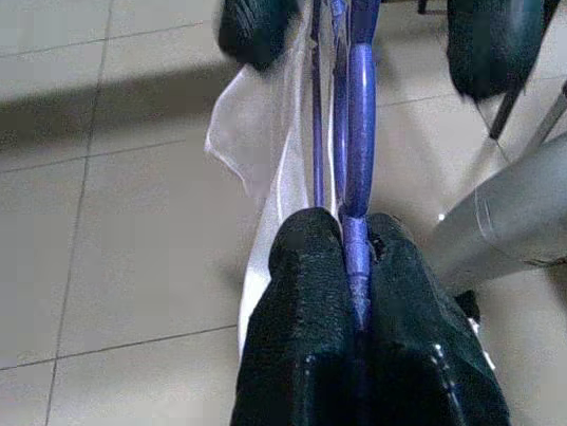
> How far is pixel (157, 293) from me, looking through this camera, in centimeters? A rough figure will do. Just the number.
94
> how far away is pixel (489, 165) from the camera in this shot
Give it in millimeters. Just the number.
1026
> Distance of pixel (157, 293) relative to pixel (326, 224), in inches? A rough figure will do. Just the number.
36
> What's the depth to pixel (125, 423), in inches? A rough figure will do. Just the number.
32
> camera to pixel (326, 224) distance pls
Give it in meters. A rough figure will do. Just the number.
0.08
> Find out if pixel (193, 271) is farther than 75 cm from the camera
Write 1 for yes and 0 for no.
1
